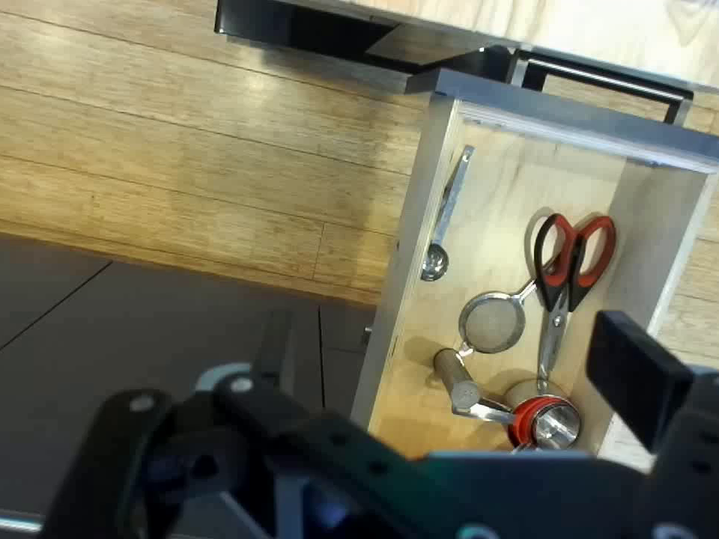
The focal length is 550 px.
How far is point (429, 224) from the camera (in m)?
0.516
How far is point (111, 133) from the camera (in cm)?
115.5
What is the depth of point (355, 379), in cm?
84.3
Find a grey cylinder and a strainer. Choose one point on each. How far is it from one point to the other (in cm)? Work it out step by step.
Grey cylinder: pixel (456, 379), depth ≈ 57.6 cm
Strainer: pixel (491, 322), depth ≈ 63.1 cm
Offset across the image ≈ 7.6 cm
Depth offset = 63.1 - 57.6 = 5.5 cm
Straight-line distance = √(offset across the image² + depth offset²) = √(7.6² + 5.5²) = 9.4 cm
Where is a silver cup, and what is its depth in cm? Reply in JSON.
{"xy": [557, 426], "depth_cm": 61.5}
